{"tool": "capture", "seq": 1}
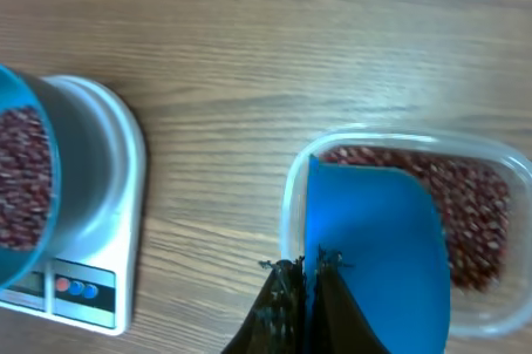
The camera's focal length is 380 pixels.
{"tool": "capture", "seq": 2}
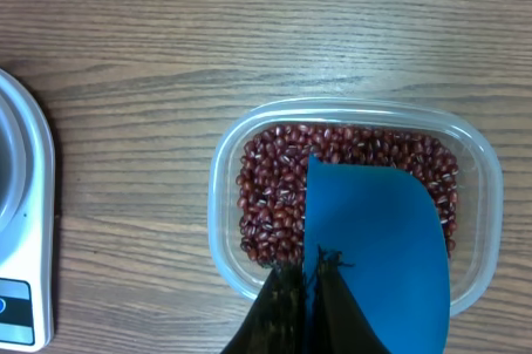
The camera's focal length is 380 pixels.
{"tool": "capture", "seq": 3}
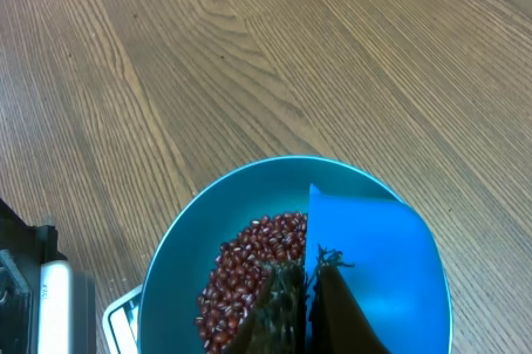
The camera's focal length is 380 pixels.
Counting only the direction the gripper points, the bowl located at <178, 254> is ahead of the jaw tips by 11 cm.
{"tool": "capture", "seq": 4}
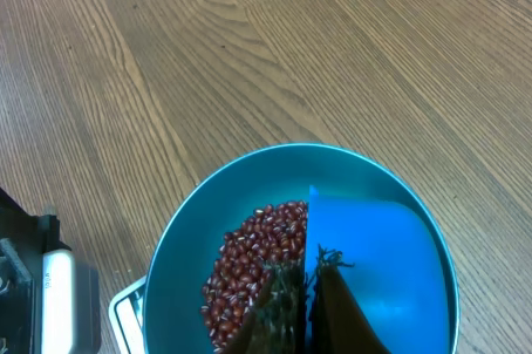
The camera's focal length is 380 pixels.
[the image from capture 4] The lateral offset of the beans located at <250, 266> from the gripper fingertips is 4 cm to the left.
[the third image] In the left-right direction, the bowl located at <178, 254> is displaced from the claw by 8 cm to the left.
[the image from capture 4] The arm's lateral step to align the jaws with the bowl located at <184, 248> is 8 cm to the left.
